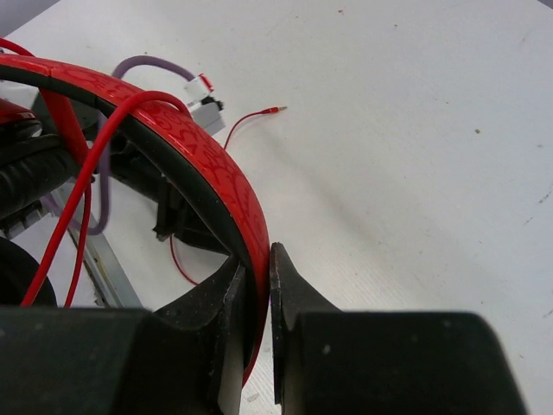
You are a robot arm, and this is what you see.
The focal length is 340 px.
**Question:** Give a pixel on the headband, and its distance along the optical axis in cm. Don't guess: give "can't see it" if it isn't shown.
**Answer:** column 208, row 165, 10.3 centimetres

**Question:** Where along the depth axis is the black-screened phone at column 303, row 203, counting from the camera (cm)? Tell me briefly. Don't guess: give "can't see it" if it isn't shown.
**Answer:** can't see it

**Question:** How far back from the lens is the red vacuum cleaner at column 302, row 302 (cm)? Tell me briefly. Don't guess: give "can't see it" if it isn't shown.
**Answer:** can't see it

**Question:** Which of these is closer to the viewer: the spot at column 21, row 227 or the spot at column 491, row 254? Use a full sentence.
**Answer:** Of the spot at column 21, row 227 and the spot at column 491, row 254, nearest the camera position is the spot at column 491, row 254.

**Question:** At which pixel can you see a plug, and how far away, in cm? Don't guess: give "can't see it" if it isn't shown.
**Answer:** column 278, row 109, 49.5 centimetres

